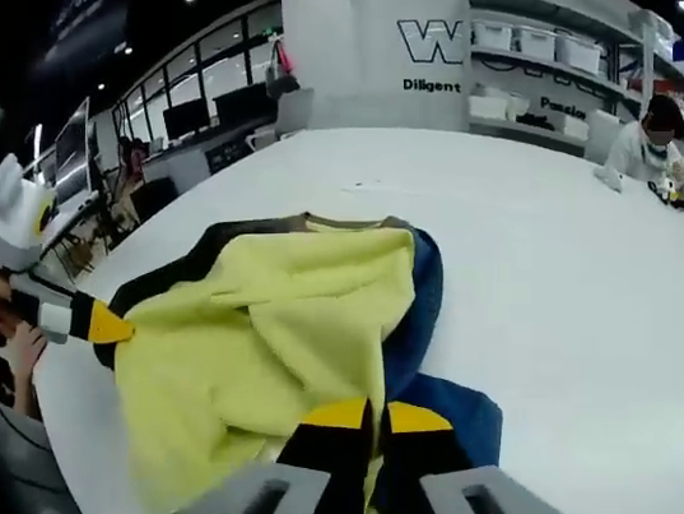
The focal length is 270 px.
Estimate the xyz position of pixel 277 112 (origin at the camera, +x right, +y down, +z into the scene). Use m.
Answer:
(-0.659, -1.406, 2.309)

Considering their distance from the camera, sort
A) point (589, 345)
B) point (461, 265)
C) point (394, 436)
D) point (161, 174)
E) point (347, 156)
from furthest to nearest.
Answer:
point (161, 174) > point (347, 156) > point (461, 265) > point (589, 345) > point (394, 436)

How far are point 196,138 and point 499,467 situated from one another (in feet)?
9.13

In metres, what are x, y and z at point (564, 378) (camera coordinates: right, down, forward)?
(0.163, 0.088, 0.132)

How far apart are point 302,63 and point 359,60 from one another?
52.5 centimetres

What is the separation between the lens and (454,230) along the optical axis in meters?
0.30

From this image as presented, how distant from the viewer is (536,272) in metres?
0.23

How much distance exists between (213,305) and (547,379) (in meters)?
0.26

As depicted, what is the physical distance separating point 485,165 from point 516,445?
21.44 inches

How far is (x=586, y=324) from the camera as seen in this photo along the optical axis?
0.531ft

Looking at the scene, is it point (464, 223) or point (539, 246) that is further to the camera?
point (464, 223)

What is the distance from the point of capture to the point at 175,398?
0.13 m

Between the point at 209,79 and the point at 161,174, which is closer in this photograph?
the point at 161,174

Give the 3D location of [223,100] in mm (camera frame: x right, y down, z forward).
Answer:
(-1589, -2056, 2840)

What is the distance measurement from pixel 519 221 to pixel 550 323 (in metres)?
0.18

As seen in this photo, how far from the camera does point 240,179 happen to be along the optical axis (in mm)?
594

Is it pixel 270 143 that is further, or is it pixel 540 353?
pixel 270 143

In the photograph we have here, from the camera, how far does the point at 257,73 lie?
9.169 feet

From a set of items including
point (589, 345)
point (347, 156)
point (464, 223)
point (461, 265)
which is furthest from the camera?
point (347, 156)

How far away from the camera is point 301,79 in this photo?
2.12m

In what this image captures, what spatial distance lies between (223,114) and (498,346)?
12.399 feet

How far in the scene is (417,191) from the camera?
39.9 cm

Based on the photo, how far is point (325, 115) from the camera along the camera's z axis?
91.24 inches
